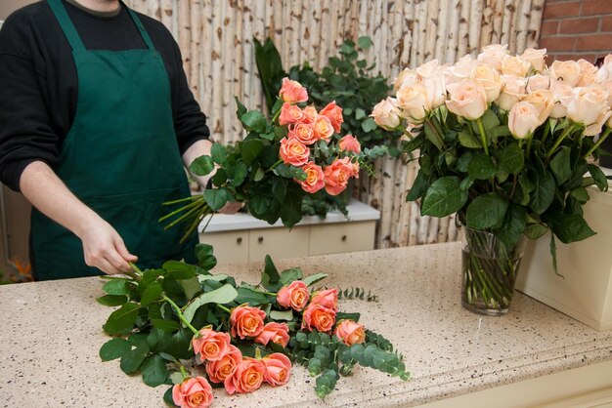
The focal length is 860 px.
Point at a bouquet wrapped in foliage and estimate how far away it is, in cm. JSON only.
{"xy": [278, 162], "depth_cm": 176.8}
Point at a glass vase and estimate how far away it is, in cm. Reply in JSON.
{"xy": [488, 271], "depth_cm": 181.6}
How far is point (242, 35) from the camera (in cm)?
333.3
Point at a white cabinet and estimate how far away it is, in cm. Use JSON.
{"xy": [291, 240], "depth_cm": 334.2}
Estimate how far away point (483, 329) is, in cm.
180.3
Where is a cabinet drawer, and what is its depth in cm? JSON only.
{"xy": [341, 237], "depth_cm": 344.9}
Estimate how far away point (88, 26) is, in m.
2.213
